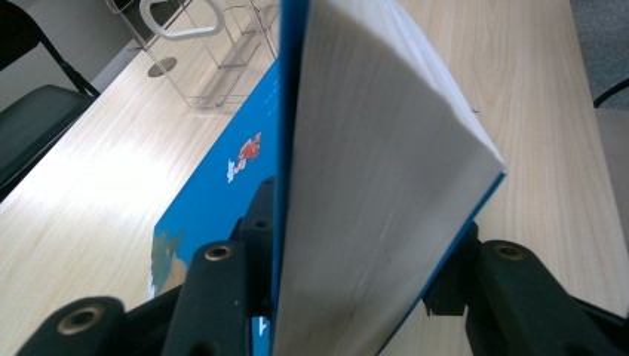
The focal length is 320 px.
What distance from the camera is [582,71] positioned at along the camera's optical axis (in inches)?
10.89

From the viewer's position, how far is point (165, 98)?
42.6 cm

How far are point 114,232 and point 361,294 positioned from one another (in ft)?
1.03

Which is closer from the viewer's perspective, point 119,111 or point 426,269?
point 426,269

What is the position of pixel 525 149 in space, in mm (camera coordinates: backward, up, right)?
(-247, 23, 163)

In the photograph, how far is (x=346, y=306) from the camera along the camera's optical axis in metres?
0.08

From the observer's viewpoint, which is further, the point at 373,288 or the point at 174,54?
the point at 174,54

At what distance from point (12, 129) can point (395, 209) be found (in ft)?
4.52

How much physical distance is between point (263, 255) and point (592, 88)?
4.779ft

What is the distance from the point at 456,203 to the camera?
2.58 inches

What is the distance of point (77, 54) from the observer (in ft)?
5.06

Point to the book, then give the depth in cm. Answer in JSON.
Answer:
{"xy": [371, 186], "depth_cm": 5.9}

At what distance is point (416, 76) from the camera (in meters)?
0.05

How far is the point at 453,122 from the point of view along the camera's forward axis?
5.6cm

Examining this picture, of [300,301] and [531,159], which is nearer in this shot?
[300,301]

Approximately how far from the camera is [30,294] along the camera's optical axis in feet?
0.96

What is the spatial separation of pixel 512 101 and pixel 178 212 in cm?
29.2

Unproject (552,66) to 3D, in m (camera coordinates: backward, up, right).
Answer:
(-0.288, 0.101, 0.215)
